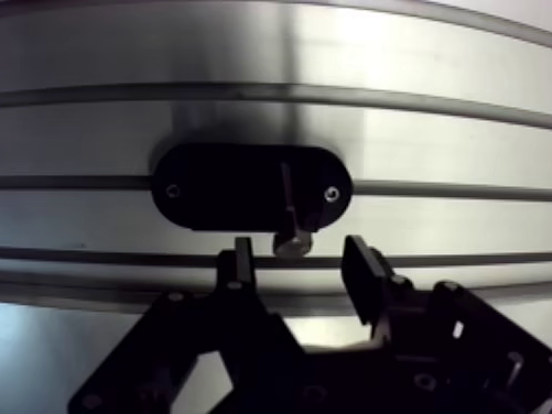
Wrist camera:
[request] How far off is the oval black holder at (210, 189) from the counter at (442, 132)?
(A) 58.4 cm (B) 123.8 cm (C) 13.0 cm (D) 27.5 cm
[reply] (C) 13.0 cm
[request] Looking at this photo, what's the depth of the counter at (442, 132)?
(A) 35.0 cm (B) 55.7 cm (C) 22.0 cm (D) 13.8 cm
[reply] (C) 22.0 cm
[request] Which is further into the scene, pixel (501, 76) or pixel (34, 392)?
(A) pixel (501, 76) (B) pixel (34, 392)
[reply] (B) pixel (34, 392)
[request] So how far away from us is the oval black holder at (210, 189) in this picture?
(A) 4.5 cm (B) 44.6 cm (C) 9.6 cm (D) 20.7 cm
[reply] (D) 20.7 cm
